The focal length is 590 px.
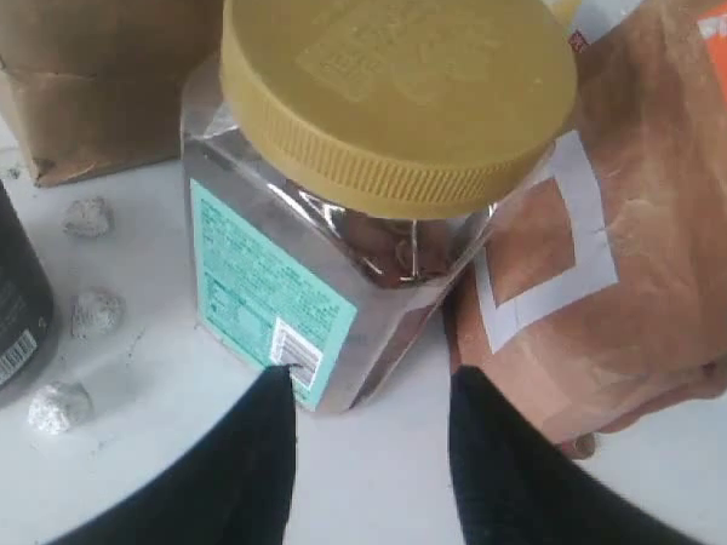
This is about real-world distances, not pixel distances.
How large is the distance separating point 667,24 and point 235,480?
0.20 meters

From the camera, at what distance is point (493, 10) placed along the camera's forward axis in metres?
0.17

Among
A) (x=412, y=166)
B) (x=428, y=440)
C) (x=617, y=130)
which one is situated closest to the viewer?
(x=412, y=166)

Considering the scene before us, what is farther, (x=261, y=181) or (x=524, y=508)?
(x=261, y=181)

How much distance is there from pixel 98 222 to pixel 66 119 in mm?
49

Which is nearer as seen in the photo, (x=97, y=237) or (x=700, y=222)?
(x=700, y=222)

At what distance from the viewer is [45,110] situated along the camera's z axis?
0.23 m

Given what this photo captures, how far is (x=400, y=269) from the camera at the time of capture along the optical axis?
0.16m

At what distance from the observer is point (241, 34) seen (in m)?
0.14

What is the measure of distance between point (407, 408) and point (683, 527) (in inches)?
5.04

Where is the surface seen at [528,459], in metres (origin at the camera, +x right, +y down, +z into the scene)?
(0.023, 0.026, 0.083)

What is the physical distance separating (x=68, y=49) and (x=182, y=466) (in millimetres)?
185

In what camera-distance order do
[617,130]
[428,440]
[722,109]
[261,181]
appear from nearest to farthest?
[261,181], [722,109], [617,130], [428,440]

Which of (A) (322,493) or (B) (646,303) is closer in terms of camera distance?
(B) (646,303)

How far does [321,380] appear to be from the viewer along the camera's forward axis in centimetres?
21.5

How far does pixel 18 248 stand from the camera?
0.19 metres

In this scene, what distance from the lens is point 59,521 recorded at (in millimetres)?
212

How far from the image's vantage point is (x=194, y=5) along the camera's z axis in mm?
212

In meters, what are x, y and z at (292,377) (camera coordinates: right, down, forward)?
(-0.027, 0.040, 0.229)

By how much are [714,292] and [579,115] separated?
0.09 metres

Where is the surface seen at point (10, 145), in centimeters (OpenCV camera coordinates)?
(-17.1, -6.1, 29.0)

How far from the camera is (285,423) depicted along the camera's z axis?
10.3cm

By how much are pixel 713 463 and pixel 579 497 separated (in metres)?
0.25
